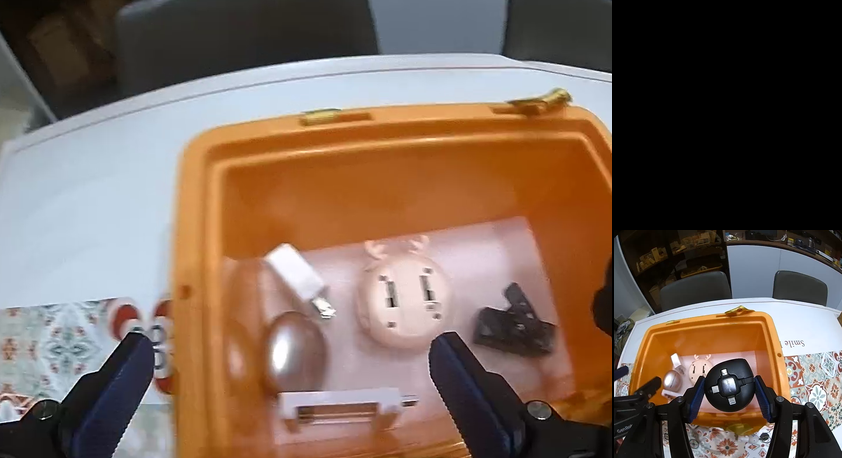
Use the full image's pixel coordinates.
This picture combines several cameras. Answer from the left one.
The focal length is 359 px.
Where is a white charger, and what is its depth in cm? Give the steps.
Position in the image: (296, 275)
Endpoints: (275, 248), (334, 316)
Apparent size = sqrt((334 - 275)**2 + (316 - 248)**2) = 90 px
True size ~ 6.8 cm
Depth = focal length * true size / apparent size = 359 * 6.8 / 90 = 27.1 cm
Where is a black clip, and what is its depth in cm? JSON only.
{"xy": [515, 322], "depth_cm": 22.2}
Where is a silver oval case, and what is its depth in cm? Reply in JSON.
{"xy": [296, 351], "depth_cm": 22.8}
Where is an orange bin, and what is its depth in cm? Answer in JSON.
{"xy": [203, 284], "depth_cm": 15.8}
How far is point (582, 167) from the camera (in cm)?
19.9
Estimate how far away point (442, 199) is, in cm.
25.1
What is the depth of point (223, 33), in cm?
43.4
